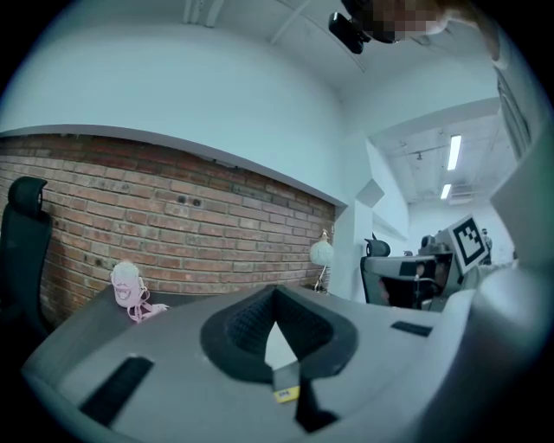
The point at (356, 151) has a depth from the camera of 983 mm.
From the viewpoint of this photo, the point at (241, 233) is 672 mm away.
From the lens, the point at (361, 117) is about 1043 mm away.
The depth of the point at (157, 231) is 460 mm.
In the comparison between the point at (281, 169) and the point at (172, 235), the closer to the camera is the point at (172, 235).
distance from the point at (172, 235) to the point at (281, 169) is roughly 620 mm
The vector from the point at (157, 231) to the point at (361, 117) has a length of 1953 mm.
